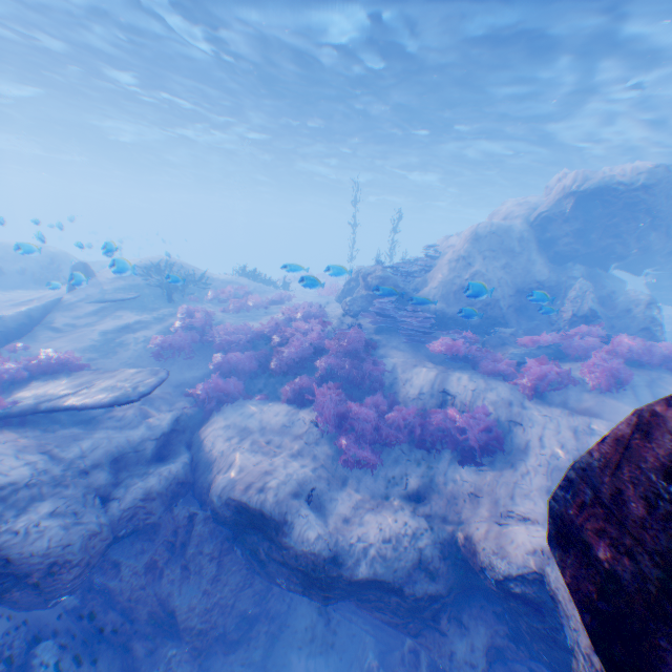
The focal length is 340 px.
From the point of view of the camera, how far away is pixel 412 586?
6.04 meters

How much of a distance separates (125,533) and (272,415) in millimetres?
4101

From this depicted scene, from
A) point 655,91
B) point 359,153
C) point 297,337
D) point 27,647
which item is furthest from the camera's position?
point 359,153

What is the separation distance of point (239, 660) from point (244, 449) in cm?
575

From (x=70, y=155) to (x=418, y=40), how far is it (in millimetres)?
43367

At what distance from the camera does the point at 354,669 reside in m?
9.05

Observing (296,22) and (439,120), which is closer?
(296,22)

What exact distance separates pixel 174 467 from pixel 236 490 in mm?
1903

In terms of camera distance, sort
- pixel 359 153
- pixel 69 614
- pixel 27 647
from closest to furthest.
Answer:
pixel 27 647
pixel 69 614
pixel 359 153

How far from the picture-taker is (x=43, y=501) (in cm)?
570

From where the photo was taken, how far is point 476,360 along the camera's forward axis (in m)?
10.2

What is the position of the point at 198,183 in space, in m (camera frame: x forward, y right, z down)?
(46.75, -19.07, -21.26)

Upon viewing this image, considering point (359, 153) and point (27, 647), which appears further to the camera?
point (359, 153)

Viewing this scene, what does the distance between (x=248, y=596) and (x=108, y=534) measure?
406 cm

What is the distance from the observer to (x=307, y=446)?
27.9 feet

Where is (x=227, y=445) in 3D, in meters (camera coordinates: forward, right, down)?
(8.33, -2.69, 2.72)

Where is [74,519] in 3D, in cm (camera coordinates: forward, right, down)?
(582, -454, 317)

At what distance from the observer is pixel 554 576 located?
4.58 metres

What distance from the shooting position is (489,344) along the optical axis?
37.4 feet

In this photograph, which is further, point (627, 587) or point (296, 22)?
point (296, 22)

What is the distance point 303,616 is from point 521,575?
728 cm

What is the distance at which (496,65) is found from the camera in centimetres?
1415

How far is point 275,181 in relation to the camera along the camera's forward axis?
40.3 m
